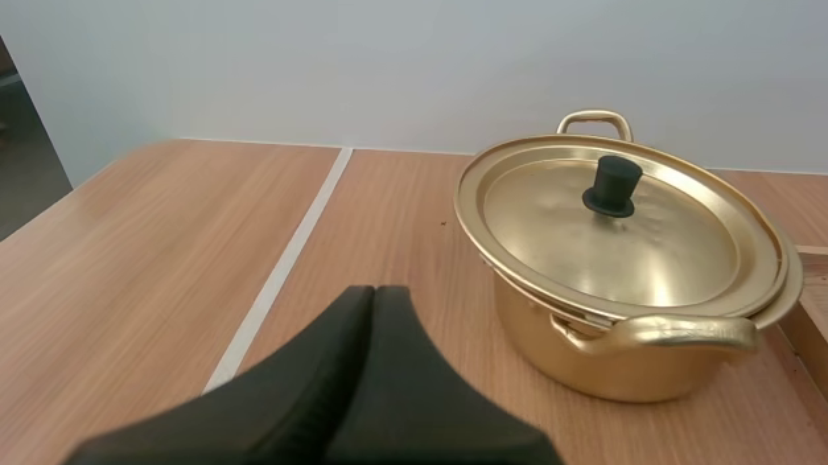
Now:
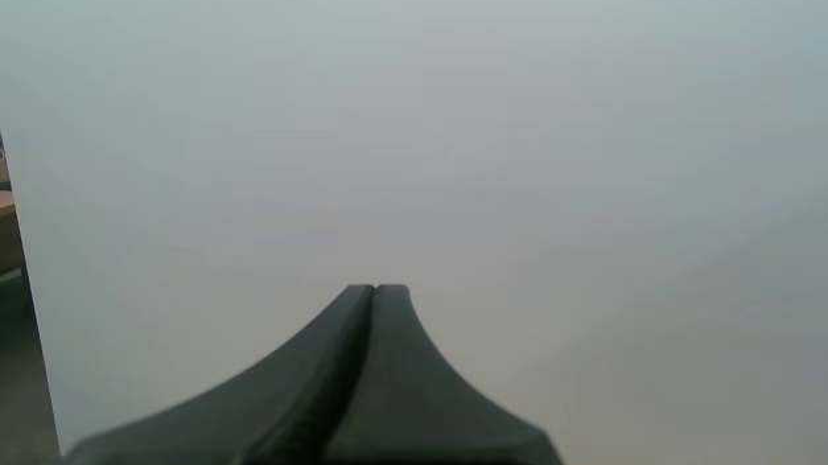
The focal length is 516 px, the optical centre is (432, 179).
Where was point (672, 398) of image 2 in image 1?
[730, 61]
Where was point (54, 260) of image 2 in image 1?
out of view
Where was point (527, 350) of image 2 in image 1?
[562, 5]
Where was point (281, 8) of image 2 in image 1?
out of view
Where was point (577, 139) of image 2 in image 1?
out of view
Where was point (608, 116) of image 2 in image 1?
out of view
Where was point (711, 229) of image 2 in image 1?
out of view
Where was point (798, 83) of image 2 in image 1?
out of view
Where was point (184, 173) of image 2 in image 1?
out of view
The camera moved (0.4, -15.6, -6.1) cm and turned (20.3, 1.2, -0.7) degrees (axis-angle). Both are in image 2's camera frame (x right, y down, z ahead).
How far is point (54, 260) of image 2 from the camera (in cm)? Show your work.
In image 1: out of view, so can't triangulate
Estimated depth: about 53.4 cm
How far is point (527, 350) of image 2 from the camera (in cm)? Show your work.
In image 1: (562, 5)
Lens distortion: small
Without the rotation = (562, 5) rotated by (-20.3, -1.2, 0.7) degrees = (545, 196)
Shift in y = 196 - 350 = -154 px
Pixels from centre = 196 - 179 = 17 px
Depth = (focal length * move down - pixels from centre * move ahead) / shift = (516 * (-15.6) - 17 * (-6.1)) / (-154) = (-8049.6 - (-103.7)) / (-154) = -7945.9 / (-154) = 51.6 cm
